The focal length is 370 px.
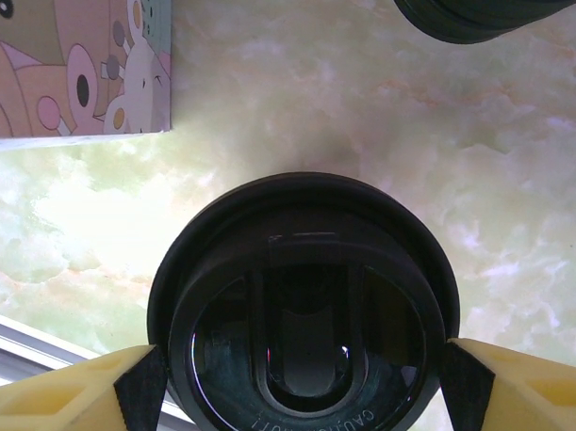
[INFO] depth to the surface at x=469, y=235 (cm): 21.3
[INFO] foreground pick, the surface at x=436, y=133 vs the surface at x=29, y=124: surface at x=29, y=124
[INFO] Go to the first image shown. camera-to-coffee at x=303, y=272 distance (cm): 9.1
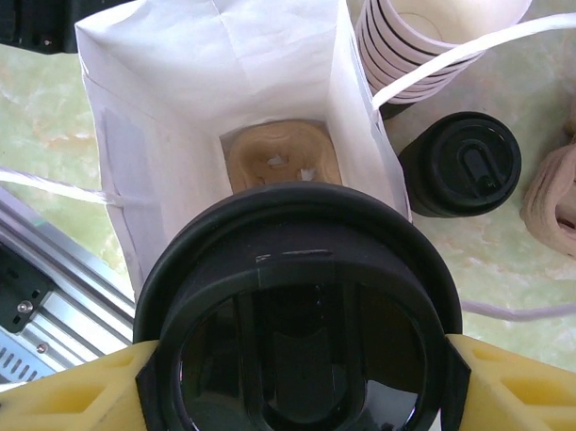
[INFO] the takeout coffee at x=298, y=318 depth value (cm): 8.1
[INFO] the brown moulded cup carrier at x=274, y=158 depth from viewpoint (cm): 39.3
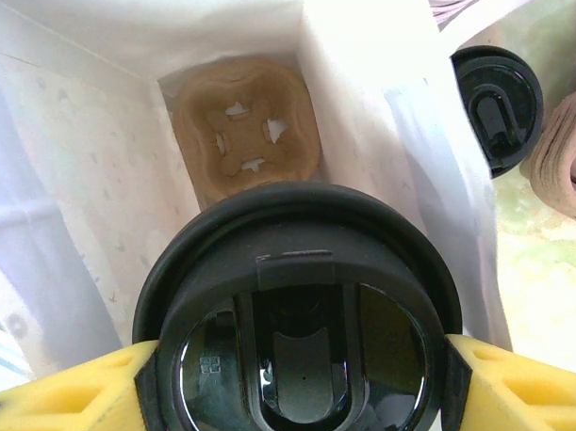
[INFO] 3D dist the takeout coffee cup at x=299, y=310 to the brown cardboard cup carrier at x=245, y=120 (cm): 26.5
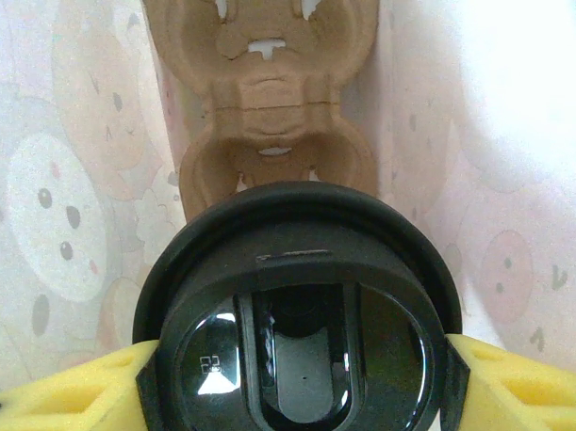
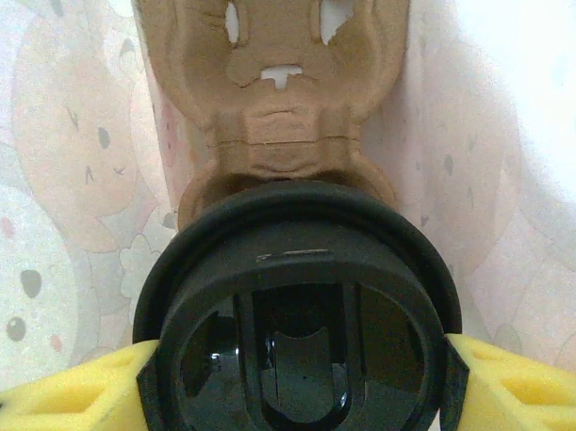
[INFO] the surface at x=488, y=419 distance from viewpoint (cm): 6.6
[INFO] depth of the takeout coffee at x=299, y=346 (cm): 8.1
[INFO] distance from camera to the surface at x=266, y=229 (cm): 8.6
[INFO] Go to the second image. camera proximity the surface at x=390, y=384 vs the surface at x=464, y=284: surface at x=390, y=384
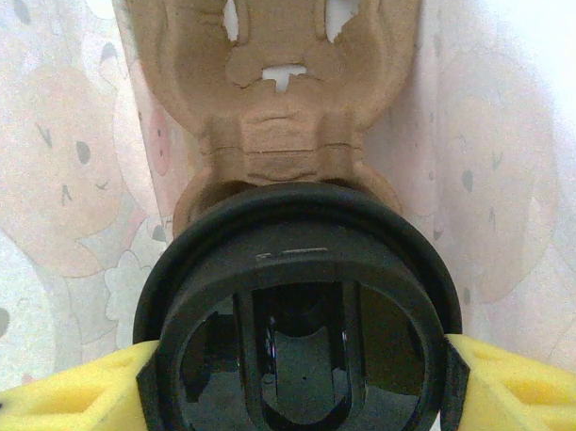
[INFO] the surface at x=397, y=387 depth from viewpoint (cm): 8.3
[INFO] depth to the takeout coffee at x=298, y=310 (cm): 8.1
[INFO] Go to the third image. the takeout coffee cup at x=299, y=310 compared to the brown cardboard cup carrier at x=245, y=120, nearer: takeout coffee cup
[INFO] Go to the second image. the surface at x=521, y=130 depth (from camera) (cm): 40.0
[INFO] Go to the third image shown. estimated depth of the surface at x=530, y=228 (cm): 35.9
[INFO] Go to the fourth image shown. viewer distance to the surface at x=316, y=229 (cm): 8.7
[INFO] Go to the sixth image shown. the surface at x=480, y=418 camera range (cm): 6.9
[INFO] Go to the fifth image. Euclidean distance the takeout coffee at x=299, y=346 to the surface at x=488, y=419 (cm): 3.9
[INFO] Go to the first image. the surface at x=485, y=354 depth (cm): 7.8
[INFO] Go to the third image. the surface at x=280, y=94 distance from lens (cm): 29.8
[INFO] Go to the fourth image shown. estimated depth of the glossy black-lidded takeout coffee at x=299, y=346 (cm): 8.2
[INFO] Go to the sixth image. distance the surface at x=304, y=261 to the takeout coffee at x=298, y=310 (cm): 1.5
